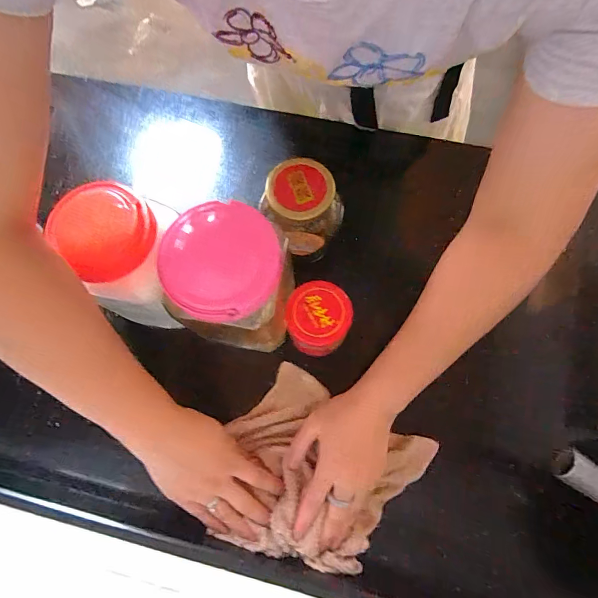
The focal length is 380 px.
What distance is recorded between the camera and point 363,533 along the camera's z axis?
403 millimetres

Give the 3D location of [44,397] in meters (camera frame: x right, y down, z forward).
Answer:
(-0.322, 0.124, 0.484)

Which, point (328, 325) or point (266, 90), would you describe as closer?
point (328, 325)

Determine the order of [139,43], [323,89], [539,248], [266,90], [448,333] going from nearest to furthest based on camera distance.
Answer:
[539,248], [448,333], [323,89], [266,90], [139,43]

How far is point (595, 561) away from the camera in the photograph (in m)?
0.372

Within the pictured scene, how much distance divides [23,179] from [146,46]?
1.756m

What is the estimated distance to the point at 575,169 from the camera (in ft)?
0.975

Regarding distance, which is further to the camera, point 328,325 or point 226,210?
point 328,325

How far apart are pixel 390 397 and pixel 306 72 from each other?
30.3 centimetres

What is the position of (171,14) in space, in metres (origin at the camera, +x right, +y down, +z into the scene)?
(-0.544, -1.218, 1.636)

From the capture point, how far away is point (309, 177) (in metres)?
0.402

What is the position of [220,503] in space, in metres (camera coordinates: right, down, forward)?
(-0.081, 0.212, 0.394)

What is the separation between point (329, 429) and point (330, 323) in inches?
4.24

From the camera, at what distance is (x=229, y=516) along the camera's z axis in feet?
1.301

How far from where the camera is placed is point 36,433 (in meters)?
0.467

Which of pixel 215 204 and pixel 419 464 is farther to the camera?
pixel 419 464

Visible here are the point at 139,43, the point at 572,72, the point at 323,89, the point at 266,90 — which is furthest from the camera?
the point at 139,43

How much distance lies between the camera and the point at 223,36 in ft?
0.949

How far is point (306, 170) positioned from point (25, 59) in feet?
0.803

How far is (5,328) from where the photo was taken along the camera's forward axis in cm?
27.2

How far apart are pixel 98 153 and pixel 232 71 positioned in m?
1.238

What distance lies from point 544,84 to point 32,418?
0.610m

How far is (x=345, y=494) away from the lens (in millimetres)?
390
